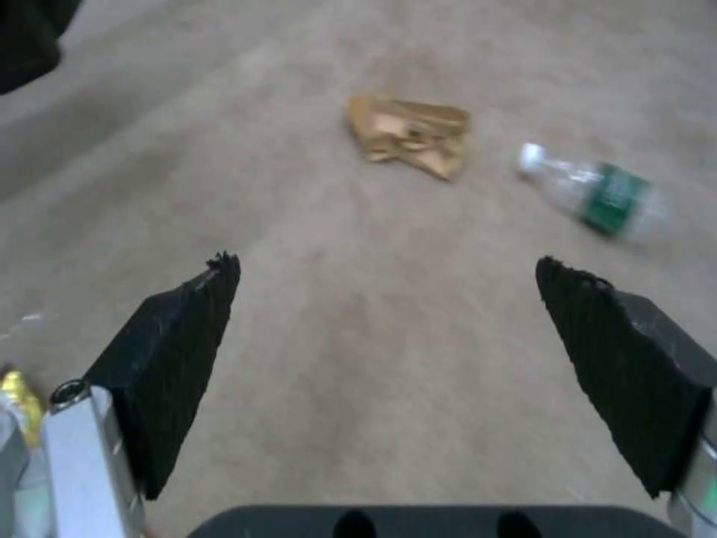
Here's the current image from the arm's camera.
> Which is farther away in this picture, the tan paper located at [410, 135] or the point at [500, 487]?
The tan paper located at [410, 135].
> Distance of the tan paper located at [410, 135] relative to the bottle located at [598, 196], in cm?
25 cm.
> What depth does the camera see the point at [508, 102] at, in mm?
616 mm.
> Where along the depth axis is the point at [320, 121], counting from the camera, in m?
0.55 m.
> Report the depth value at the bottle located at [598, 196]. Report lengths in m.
0.47 m.
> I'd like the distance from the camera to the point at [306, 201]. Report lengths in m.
0.47 m.
